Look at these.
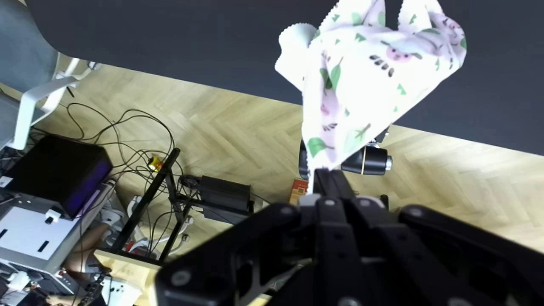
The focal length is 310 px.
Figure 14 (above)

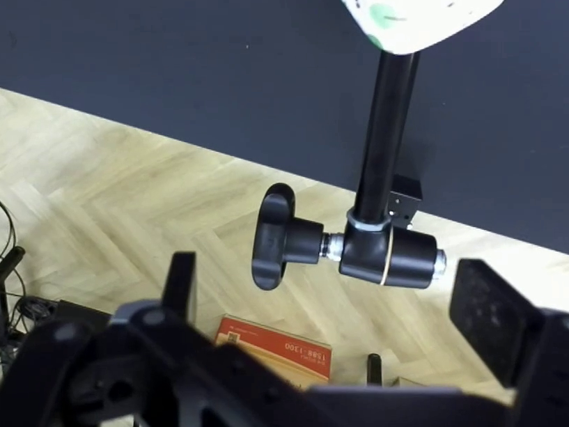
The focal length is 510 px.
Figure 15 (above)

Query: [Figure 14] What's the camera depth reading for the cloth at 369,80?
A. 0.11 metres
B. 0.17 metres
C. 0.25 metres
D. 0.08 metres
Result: B. 0.17 metres
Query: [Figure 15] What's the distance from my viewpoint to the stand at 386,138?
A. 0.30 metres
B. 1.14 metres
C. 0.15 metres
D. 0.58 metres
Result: A. 0.30 metres
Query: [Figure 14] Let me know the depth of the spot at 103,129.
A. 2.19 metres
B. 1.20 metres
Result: A. 2.19 metres
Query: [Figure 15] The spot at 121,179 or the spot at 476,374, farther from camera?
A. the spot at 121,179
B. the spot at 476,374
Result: B. the spot at 476,374
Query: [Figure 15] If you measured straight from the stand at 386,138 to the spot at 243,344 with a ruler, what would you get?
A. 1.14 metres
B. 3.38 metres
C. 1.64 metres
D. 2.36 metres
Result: C. 1.64 metres
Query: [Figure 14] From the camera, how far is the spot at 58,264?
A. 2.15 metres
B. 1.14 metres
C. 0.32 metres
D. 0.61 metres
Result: A. 2.15 metres
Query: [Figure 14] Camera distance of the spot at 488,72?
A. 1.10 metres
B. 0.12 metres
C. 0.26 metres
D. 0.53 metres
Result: D. 0.53 metres
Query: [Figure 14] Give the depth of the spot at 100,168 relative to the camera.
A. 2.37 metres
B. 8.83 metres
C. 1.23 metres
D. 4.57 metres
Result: A. 2.37 metres
